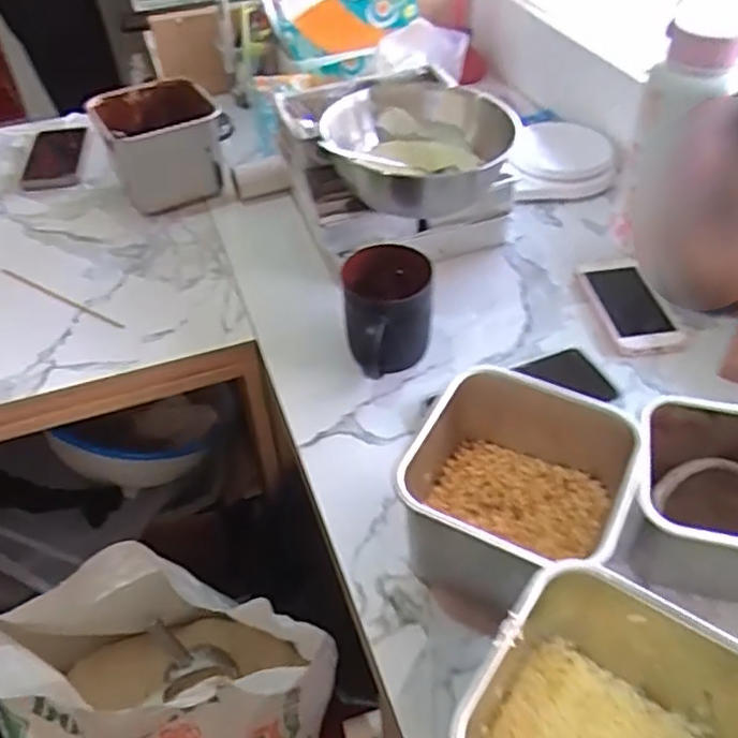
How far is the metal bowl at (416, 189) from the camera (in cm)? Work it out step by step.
Opposite edges: (318, 142), (515, 142)
Real size across the view ≈ 20.4 cm
Size in pixels = 515 - 318 = 197 px
Focal length ≈ 700 px
Distance = focal length * real size / size in pixels = 700 * 20.4 / 197 = 72.5 cm
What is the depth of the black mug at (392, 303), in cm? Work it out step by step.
Opposite edges: (386, 243), (386, 375)
Real size across the view ≈ 12.1 cm
Size in pixels = 375 - 243 = 132 px
Distance = focal length * real size / size in pixels = 700 * 12.1 / 132 = 64.2 cm
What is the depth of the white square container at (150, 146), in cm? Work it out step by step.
Opposite edges: (110, 161), (232, 125)
Real size across the view ≈ 16.1 cm
Size in pixels = sqrt((232 - 110)^2 + (161 - 125)^2) = 127 px
Distance = focal length * real size / size in pixels = 700 * 16.1 / 127 = 88.7 cm
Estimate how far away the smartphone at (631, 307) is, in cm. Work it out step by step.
Opposite edges: (595, 264), (659, 352)
Real size across the view ≈ 11.0 cm
Size in pixels = sqrt((659 - 595)^2 + (352 - 264)^2) = 109 px
Distance = focal length * real size / size in pixels = 700 * 11.0 / 109 = 70.6 cm
